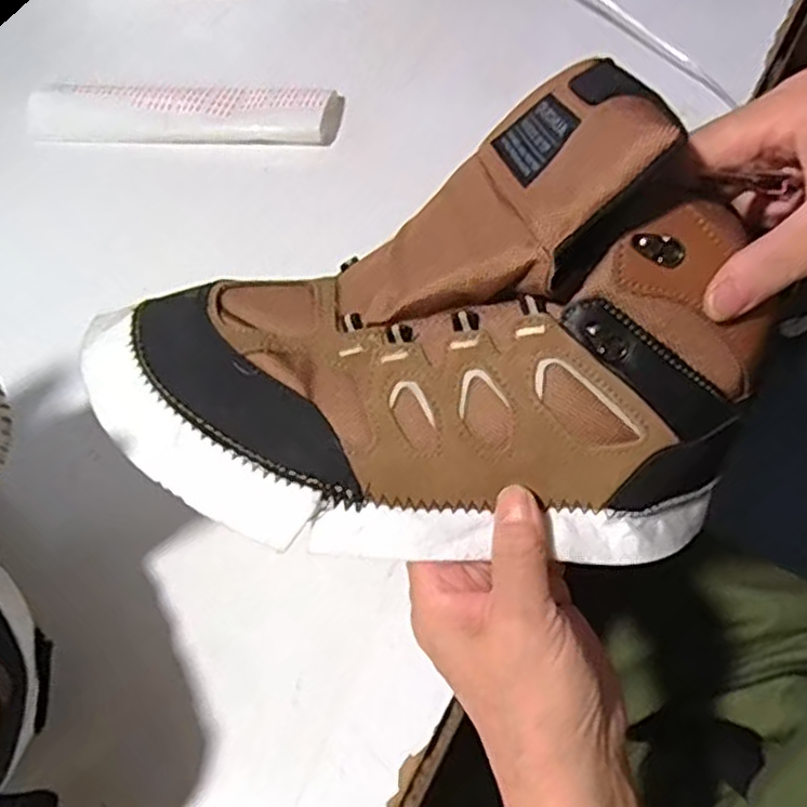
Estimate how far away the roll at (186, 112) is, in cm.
51.3
